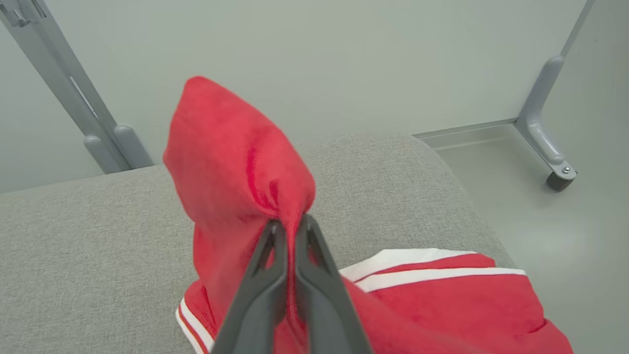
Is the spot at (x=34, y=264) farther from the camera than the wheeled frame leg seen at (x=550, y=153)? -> no
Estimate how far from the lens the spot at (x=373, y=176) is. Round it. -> roughly 0.40 metres
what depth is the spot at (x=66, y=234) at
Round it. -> roughly 0.34 metres
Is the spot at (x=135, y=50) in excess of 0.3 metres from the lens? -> yes
